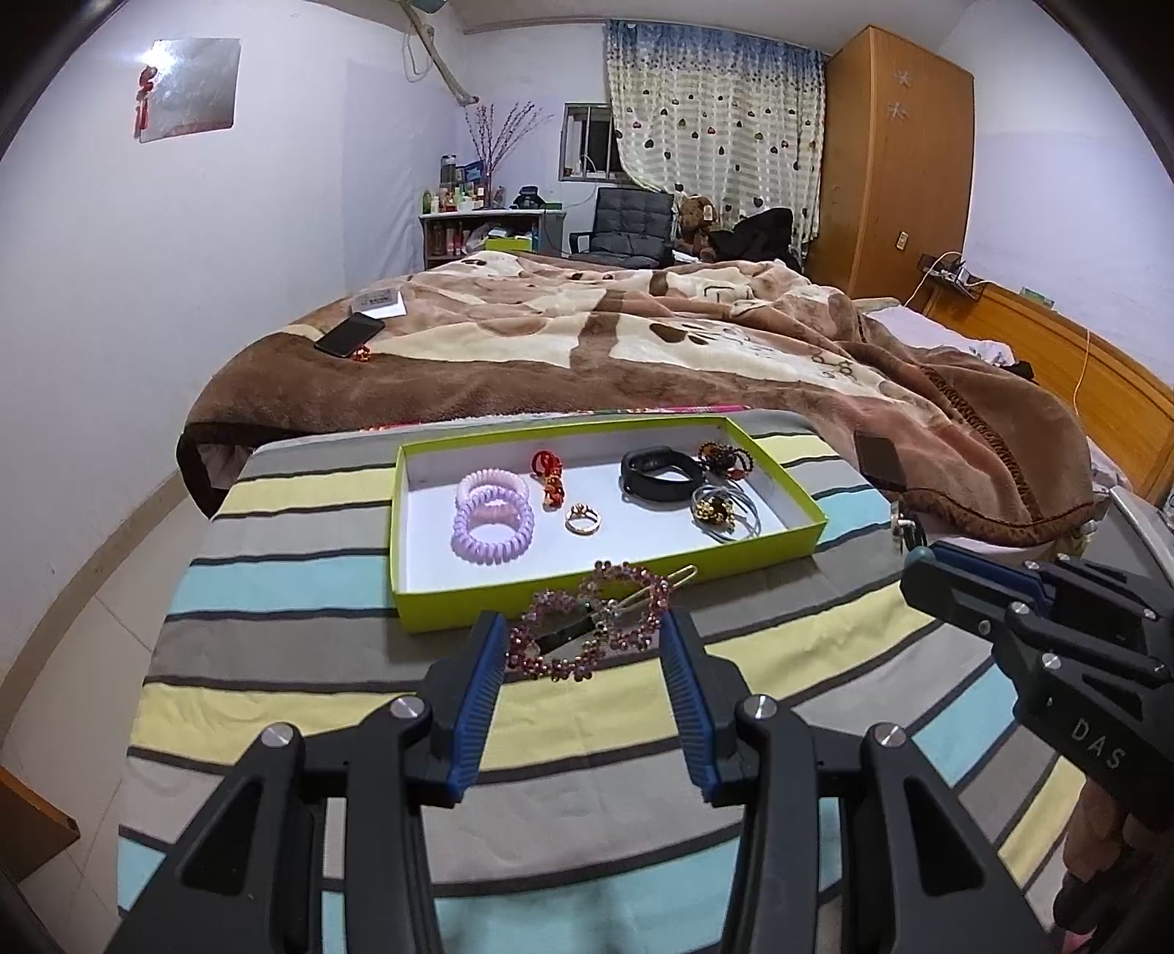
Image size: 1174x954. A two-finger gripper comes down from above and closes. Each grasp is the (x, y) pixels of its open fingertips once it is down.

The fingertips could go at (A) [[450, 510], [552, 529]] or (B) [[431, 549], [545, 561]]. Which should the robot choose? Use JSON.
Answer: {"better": "A", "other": "slips"}

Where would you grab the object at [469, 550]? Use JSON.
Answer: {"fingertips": [[446, 512], [550, 540]]}

